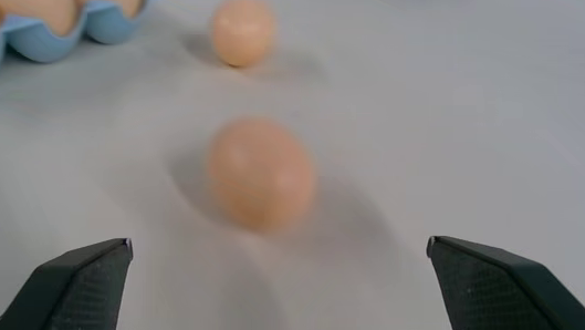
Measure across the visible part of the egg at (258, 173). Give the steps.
Physical size ~ 4.5 cm
Endpoints: (224, 128), (295, 220)
Size in pixels = sqrt((295 - 224)**2 + (220 - 128)**2) = 116 px
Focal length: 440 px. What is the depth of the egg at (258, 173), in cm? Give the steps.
Depth = focal length * physical size / size in pixels = 440 * 4.5 / 116 = 17.1 cm
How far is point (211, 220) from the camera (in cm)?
18.3
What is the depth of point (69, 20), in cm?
23.4
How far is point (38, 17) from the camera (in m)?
0.222
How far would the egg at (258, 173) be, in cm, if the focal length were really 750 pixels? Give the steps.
Depth = focal length * physical size / size in pixels = 750 * 4.5 / 116 = 29.1 cm
